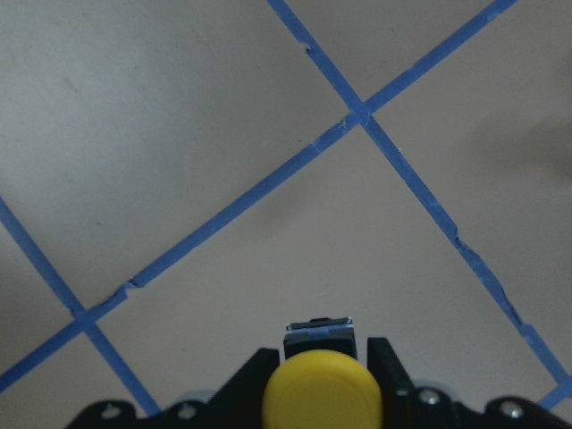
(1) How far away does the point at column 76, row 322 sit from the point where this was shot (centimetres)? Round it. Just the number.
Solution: 29
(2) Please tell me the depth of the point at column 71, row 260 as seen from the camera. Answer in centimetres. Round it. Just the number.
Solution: 29
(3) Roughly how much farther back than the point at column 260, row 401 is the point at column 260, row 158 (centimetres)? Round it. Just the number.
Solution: 16
